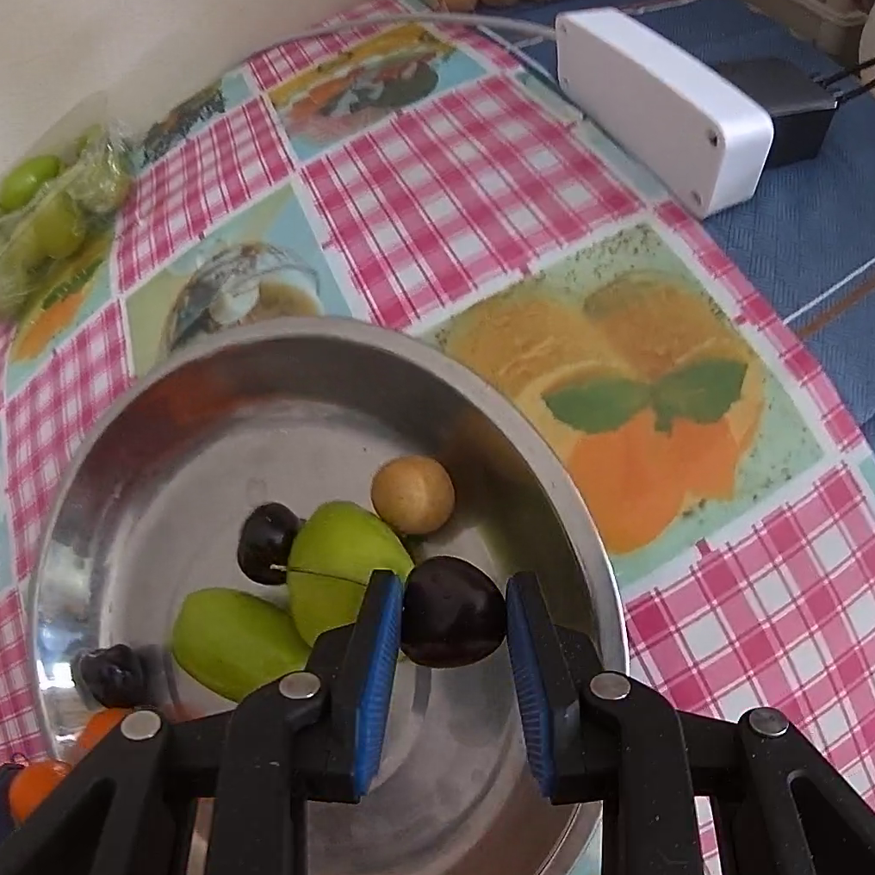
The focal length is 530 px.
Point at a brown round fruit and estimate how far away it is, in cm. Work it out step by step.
Location: (411, 490)
Edges: (371, 495), (454, 495)
Apparent span = 454 - 371 = 83 px
True span ~ 2.5 cm
Distance = focal length * true span / apparent span = 530 * 2.5 / 83 = 16.0 cm
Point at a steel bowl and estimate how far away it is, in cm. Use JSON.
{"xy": [296, 408], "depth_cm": 19.6}
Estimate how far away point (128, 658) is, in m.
0.18
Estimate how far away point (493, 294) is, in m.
0.20
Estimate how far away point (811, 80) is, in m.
0.16
